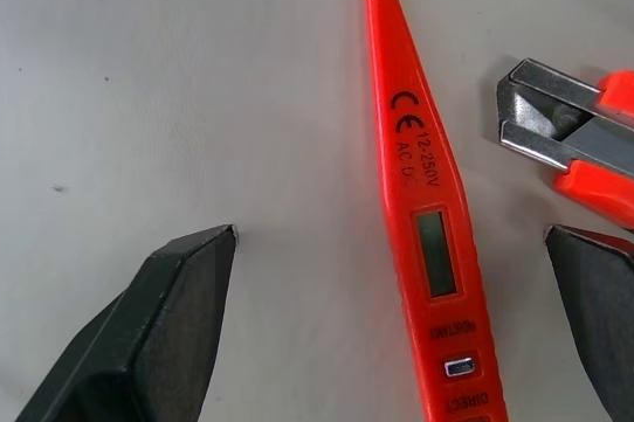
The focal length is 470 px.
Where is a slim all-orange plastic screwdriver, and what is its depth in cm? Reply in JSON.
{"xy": [432, 233], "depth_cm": 9.3}
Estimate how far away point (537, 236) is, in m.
0.102
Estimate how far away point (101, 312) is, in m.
0.068
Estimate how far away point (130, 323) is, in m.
0.065
